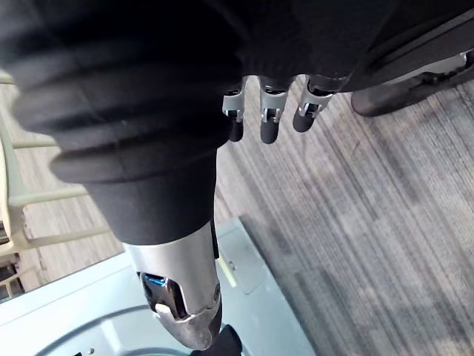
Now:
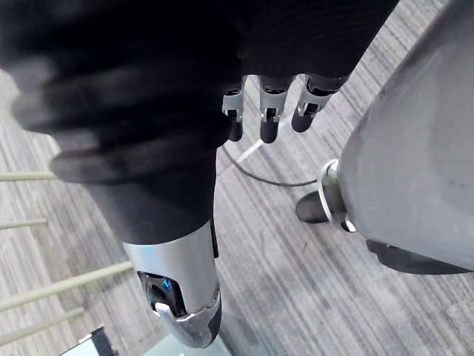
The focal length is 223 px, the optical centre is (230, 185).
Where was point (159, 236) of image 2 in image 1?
on the gripper
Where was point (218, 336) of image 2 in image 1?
[252, 245]
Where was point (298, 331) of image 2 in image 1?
[336, 241]
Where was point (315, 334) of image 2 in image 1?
[356, 246]
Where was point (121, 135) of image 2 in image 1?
on the gripper
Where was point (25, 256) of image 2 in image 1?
hidden
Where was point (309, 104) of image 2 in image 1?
on the gripper
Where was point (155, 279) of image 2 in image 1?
on the gripper
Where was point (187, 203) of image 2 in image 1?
on the gripper
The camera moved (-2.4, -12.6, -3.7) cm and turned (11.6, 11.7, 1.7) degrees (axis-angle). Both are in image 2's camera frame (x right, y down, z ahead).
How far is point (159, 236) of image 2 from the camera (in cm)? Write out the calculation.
In image 1: it moves with the camera, so can't triangulate
Depth ≈ 6.8 cm
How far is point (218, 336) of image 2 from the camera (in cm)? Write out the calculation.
In image 1: (252, 245)
Lens distortion: small
With the camera's turn undone = (252, 245) rotated by (-11.6, -11.7, -1.7) degrees = (209, 297)
Disparity in y = 297 - 336 = -39 px
Pixels from centre = 297 - 185 = 112 px
Depth = (focal length * move down - pixels from centre * move ahead) / disparity = (223 * (-12.6) - 112 * (-3.7)) / (-39) = (-2809.8 - (-414.4)) / (-39) = -2395.4 / (-39) = 61.4 cm
